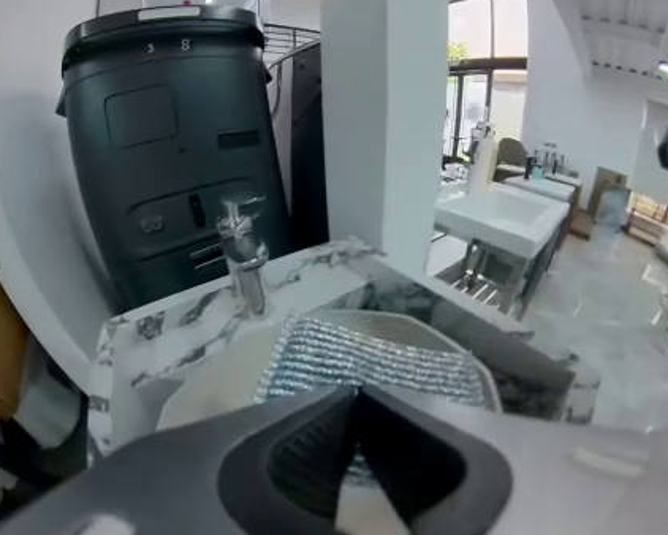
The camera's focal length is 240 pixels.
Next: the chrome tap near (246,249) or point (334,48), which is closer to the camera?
Should be the chrome tap near (246,249).
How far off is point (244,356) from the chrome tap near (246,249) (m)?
0.14 m or so.
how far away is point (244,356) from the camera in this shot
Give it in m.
Roughly 0.29 m.
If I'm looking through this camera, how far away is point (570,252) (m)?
Roughly 1.96 m from the viewpoint.
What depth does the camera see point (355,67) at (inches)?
16 in from the camera.
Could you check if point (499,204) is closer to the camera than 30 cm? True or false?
False
